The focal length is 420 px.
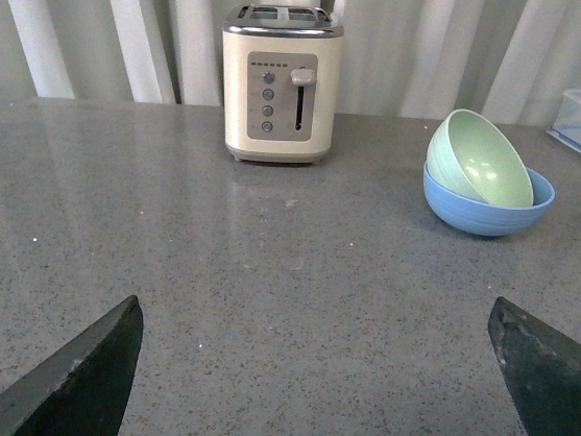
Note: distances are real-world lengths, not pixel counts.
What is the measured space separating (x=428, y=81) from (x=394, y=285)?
504mm

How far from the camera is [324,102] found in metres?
0.53

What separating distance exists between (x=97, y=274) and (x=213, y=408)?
17.8 cm

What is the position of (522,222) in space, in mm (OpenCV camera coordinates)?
(235, 5, 430)

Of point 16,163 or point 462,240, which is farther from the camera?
point 16,163

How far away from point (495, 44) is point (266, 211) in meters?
0.55

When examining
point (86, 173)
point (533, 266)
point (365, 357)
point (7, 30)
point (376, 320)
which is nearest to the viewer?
point (365, 357)

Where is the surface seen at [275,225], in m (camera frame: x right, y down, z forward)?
(-0.016, 0.009, 0.458)

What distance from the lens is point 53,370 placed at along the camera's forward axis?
2.77 inches

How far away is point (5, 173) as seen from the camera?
0.53m

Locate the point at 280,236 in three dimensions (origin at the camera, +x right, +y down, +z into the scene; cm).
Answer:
(-1.1, 1.9, 44.0)

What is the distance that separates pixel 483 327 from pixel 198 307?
0.769 ft

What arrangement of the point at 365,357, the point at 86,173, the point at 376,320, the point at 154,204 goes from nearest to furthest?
the point at 365,357, the point at 376,320, the point at 154,204, the point at 86,173

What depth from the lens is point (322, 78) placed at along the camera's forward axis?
51.5 centimetres

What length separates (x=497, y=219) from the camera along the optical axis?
43.1 cm

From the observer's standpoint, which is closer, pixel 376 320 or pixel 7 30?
pixel 376 320

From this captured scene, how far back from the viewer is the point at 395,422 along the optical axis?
10.42 inches

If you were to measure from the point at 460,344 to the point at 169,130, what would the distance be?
0.55 metres

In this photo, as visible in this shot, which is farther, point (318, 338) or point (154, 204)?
point (154, 204)

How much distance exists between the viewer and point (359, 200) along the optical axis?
517 millimetres

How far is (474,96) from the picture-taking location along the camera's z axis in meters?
0.80

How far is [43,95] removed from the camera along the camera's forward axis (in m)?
0.79

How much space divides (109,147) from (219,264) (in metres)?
0.34
